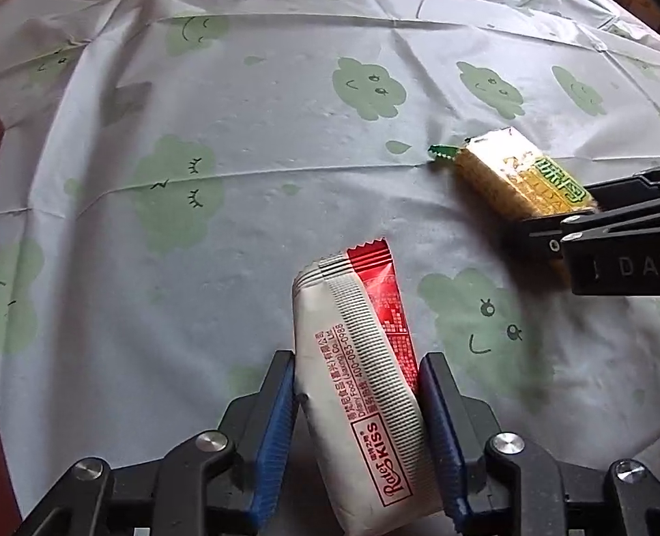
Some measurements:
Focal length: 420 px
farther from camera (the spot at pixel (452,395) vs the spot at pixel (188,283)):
spot at pixel (188,283)
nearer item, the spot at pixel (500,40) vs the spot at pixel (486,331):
spot at pixel (486,331)
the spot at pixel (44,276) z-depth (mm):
151
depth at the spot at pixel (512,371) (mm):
144
